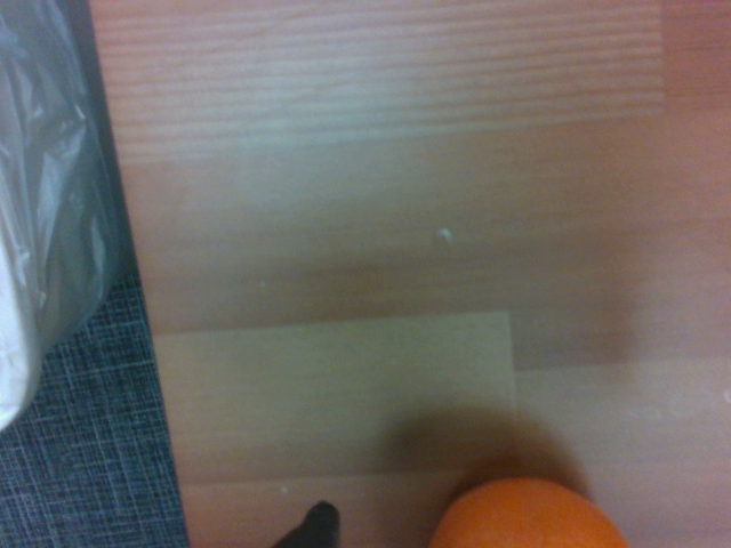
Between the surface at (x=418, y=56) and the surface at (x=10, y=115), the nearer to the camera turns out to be the surface at (x=418, y=56).
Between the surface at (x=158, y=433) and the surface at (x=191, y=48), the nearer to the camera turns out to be the surface at (x=191, y=48).
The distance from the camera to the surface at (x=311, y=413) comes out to 18.6 centimeters.
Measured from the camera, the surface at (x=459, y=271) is 17.6 centimeters away.
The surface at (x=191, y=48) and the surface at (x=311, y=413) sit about 9.8 centimeters from each other.
